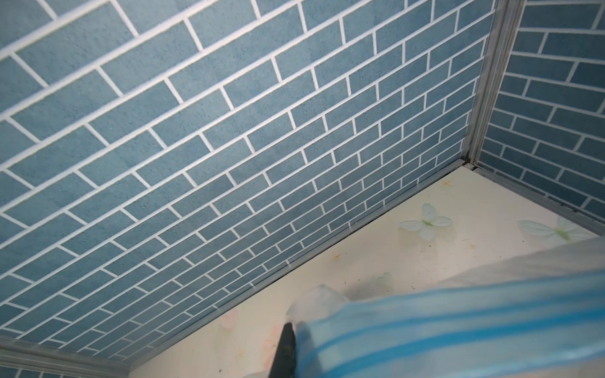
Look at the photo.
[request] The spot at (164, 21) or the spot at (378, 71): which one is nearer the camera?
[reply] It looks like the spot at (164, 21) is nearer.
[request] How far does the spot at (178, 125) lie from the point of view of this shot? Report lengths in millimetres.
[reply] Somewhere near 318 millimeters.
[request] i need the depth for the spot at (117, 301)
Report lengths in millimetres.
[reply] Approximately 414 millimeters.
[request] Compute the depth of the spot at (253, 206) in camera coordinates. Report lengths in millimetres.
[reply] Approximately 457 millimeters.
[request] I'm wondering how far the spot at (253, 206) is from the spot at (117, 301). Report lengths in millimetres.
[reply] Estimated: 330 millimeters.
